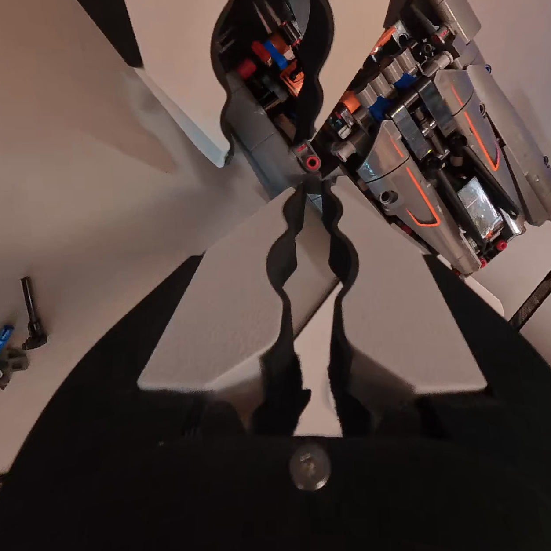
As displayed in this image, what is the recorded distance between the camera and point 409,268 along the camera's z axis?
0.09 meters

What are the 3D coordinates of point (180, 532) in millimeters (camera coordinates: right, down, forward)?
(-11, 30, 50)

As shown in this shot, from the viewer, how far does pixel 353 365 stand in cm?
7.3

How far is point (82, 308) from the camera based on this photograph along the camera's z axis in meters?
0.23

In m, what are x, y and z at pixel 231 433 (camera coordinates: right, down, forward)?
(-0.006, 0.024, 0.062)

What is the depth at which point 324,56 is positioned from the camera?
105mm

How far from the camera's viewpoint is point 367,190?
17.2 centimetres

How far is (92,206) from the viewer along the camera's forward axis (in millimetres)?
204

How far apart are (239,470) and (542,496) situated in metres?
0.04

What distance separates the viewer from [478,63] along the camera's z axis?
158 mm

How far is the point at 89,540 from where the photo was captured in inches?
2.00

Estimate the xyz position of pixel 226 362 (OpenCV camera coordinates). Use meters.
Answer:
(-0.008, 0.015, 0.072)

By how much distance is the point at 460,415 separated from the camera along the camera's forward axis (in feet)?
0.20
